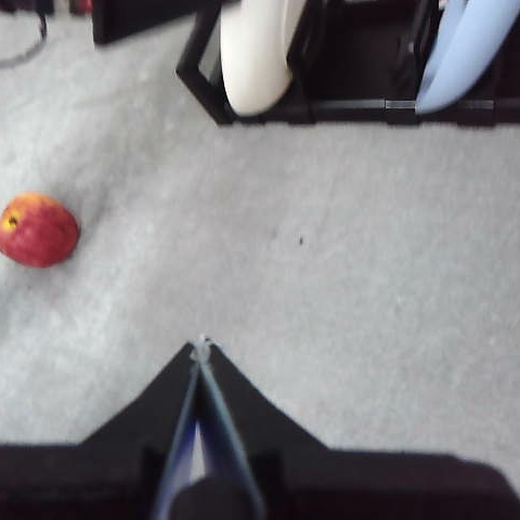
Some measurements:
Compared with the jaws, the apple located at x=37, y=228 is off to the left.
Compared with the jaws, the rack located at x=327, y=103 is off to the right.
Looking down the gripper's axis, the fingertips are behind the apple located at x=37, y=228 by 12.9 in.
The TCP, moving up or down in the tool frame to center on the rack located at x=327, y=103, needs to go 1.8 in up.
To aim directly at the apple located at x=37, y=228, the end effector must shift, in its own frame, down.
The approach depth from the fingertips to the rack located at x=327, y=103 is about 11.8 in.
